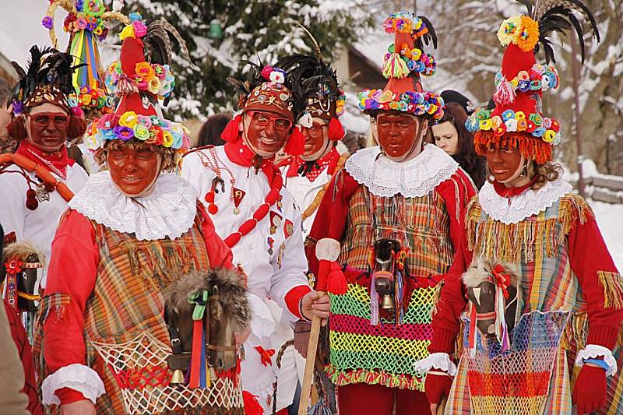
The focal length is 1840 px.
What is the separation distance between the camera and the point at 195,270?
8.40 meters

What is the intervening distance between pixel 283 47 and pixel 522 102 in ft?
68.4

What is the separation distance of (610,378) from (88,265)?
272cm

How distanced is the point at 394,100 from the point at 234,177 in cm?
107

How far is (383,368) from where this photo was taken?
35.9 feet

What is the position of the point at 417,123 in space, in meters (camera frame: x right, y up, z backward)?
(0.65, 0.52, -11.31)

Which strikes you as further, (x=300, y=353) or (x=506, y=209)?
(x=300, y=353)

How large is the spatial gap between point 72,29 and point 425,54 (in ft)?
15.7

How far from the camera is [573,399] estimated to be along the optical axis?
8.70 m

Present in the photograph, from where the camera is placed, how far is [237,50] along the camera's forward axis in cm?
3259

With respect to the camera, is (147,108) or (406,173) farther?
(406,173)

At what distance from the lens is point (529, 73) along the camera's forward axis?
371 inches

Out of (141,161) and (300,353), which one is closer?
(141,161)

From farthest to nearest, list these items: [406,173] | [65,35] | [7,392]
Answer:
[65,35] → [406,173] → [7,392]

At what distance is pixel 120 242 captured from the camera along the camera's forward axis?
8.24m

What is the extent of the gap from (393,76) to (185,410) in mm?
3820

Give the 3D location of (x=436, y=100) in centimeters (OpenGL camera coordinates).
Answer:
(77, 66, -1134)

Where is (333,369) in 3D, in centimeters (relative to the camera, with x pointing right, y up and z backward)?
(14, -100, -1135)

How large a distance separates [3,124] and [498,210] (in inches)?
155

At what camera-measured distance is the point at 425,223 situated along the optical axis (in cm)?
1110

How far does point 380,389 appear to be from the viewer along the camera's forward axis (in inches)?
434

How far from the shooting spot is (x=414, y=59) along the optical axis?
11281 mm

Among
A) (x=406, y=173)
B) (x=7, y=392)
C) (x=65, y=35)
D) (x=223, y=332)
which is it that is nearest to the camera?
(x=7, y=392)
